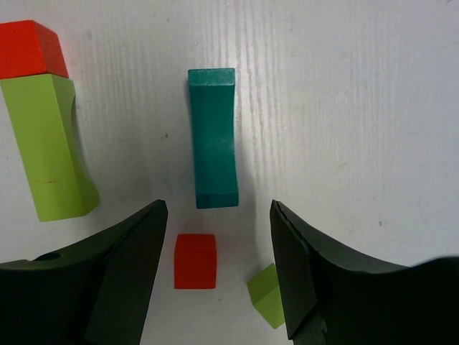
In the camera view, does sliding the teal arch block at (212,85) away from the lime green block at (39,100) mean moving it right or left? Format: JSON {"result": "right"}
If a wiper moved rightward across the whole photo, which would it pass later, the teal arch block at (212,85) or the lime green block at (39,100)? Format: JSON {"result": "the teal arch block"}
